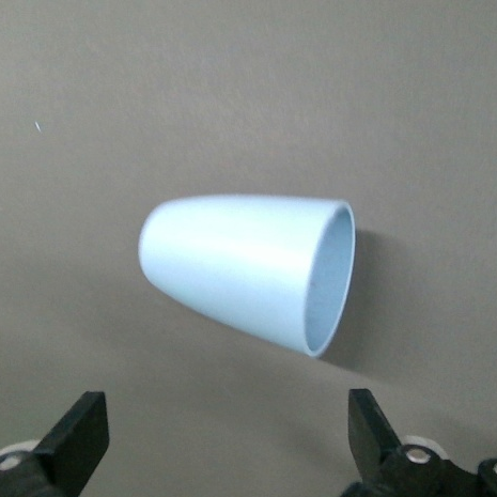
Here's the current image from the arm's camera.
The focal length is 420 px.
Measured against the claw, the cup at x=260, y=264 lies right.
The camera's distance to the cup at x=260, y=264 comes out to twenty centimetres.
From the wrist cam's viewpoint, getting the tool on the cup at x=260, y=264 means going up.
